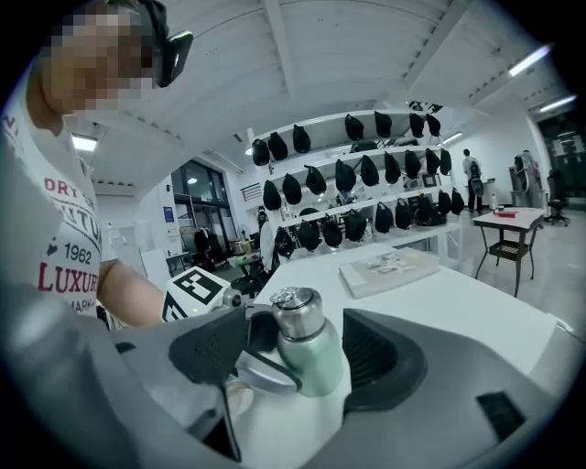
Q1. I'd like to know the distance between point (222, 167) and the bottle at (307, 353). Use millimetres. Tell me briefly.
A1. Estimated: 7519 mm.

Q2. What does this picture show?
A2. A gripper is positioned around a pale green bottle with a metallic cap on a white table, while a person in a printed white T-shirt stands close by.

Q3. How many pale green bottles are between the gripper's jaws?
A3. There is one pale green bottle between the jaws.

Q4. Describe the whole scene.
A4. This is a wide, fisheye view of a bright indoor workspace with white walls and ceiling lights. In the foreground, dark gripper jaws are on either side of a bottle on a white table, with a person in a white T-shirt at the left. Behind the table, rows of black rounded items line white racks, and other people and a small table are farther back.

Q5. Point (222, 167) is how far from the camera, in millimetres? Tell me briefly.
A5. Maybe 5788 mm.

